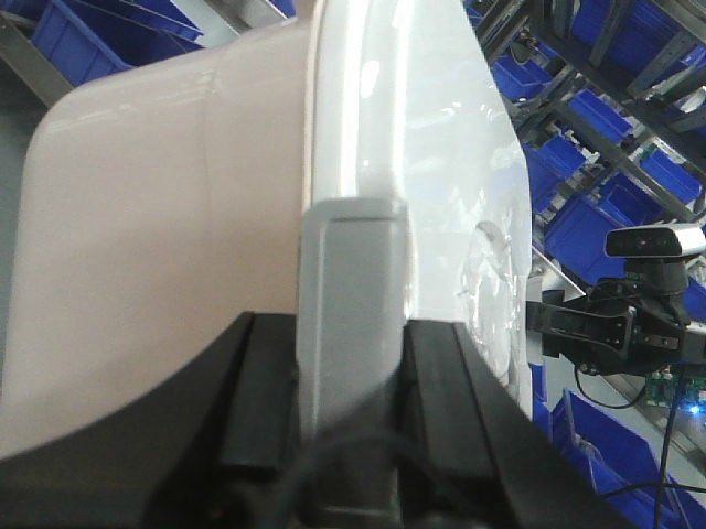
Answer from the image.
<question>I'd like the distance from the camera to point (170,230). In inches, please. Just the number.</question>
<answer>6.5</answer>
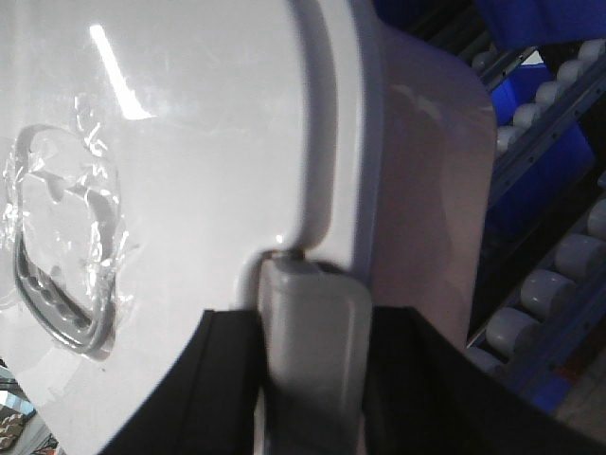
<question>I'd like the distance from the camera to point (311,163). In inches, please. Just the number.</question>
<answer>4.3</answer>
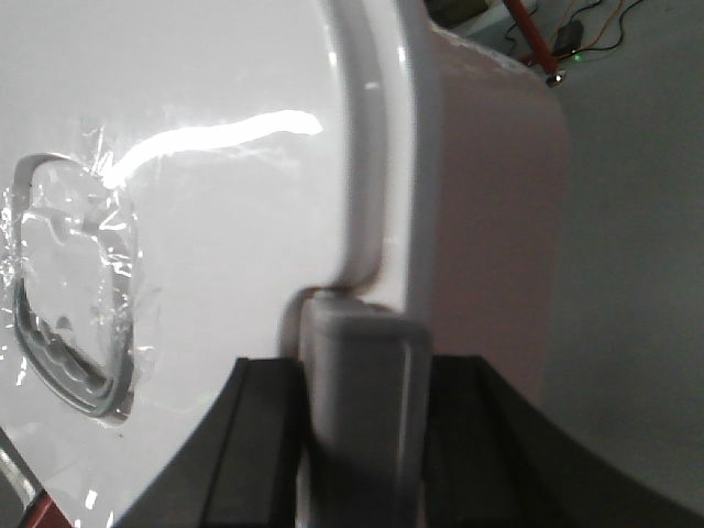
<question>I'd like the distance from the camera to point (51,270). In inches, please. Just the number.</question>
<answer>8.1</answer>
